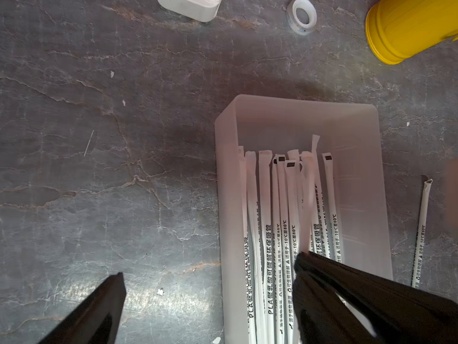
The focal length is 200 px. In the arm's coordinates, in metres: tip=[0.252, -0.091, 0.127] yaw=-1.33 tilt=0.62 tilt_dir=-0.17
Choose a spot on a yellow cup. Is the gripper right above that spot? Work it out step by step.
Yellow cup: at (411, 20)
Spot straight below the gripper: (175, 232)
Error right in the image ≈ 0.297 m
Error up in the image ≈ 0.244 m
Image right, in the arm's axes = (cos(yaw), sin(yaw)) = (cos(-1.33), sin(-1.33)) = (0.238, -0.971)
Image up, in the arm's axes = (-sin(yaw), cos(yaw)) = (0.971, 0.238)
Move = error right × image right + error up × image up = 0.297 × (0.238, -0.971) + 0.244 × (0.971, 0.238) = (0.308, -0.230) m
Target = tip + move = (0.252, -0.091) + (0.308, -0.230) = (0.560, -0.321) m
Distance to move = √(0.308² + (-0.230)²) = 0.384 m
Lined up (within 0.02 m)? 0.384 ≥ 0.02, so no
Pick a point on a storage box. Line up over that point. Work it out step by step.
Storage box: at (283, 128)
Spot straight below the gripper: (175, 232)
Error right in the image ≈ 0.131 m
Error up in the image ≈ 0.112 m
Image right, in the arm's axes = (cos(yaw), sin(yaw)) = (cos(-1.33), sin(-1.33)) = (0.238, -0.971)
Image up, in the arm's axes = (-sin(yaw), cos(yaw)) = (0.971, 0.238)
Move = error right × image right + error up × image up = 0.131 × (0.238, -0.971) + 0.112 × (0.971, 0.238) = (0.140, -0.101) m
Target = tip + move = (0.252, -0.091) + (0.140, -0.101) = (0.392, -0.192) m
Distance to move = √(0.140² + (-0.101)²) = 0.173 m
Lined up before the move (within 0.02 m)? 0.173 ≥ 0.02, so no
